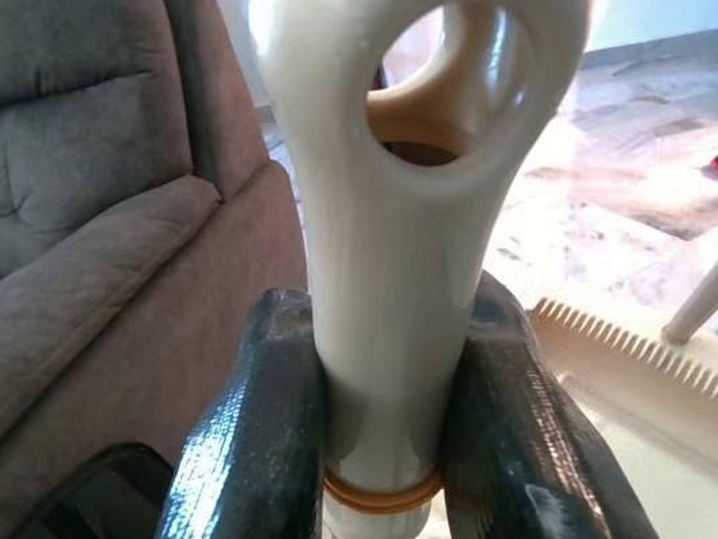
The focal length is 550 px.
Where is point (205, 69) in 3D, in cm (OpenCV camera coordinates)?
(-27.2, -35.2, 96.3)

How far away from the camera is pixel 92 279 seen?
762 mm

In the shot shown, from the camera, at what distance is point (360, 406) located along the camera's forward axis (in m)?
0.076

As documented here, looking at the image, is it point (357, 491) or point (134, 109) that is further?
point (134, 109)

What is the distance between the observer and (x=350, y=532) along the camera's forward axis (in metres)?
0.095

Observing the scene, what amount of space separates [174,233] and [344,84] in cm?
83.0

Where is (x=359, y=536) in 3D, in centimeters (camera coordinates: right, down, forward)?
(0.0, 4.7, 9.6)

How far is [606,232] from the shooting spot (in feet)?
4.786

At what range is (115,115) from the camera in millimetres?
862

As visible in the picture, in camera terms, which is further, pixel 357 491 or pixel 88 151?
pixel 88 151

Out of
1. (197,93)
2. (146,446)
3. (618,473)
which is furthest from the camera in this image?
(197,93)

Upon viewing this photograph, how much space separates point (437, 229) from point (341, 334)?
0.018 meters

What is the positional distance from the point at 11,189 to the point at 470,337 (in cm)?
110.5

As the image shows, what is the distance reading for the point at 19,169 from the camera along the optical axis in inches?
37.01

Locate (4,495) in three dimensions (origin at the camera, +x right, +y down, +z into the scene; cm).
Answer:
(-39.7, 25.3, 58.9)

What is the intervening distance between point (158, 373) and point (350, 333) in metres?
0.827

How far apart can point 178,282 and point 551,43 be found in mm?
837

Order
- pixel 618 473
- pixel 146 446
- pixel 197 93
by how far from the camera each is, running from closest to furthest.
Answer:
pixel 618 473
pixel 146 446
pixel 197 93

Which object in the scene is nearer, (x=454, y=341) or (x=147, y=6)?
(x=454, y=341)

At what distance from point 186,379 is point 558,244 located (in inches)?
40.28

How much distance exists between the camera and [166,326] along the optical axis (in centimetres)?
83.4

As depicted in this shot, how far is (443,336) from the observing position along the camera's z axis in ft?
0.229

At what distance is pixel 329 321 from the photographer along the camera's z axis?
0.069 m
